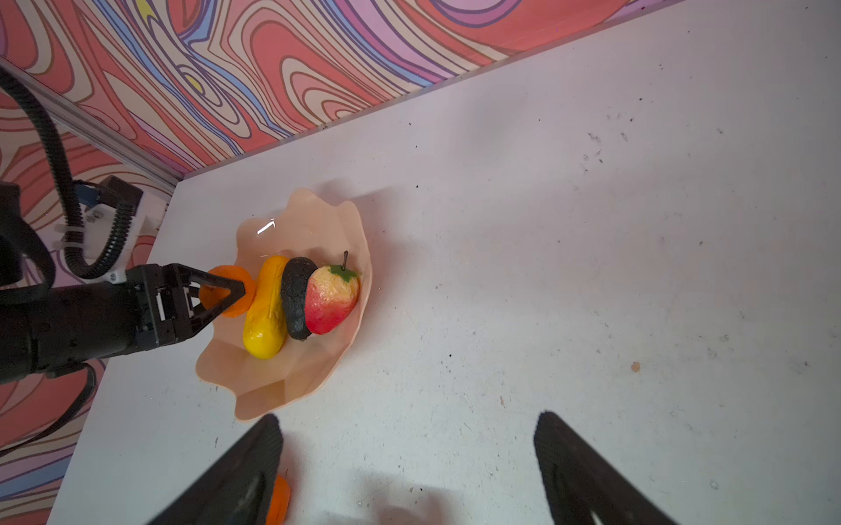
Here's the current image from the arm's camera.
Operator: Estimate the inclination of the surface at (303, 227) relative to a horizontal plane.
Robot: 43°.
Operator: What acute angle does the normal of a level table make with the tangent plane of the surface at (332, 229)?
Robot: 46°.
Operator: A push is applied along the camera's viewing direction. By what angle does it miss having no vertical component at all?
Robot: 59°.
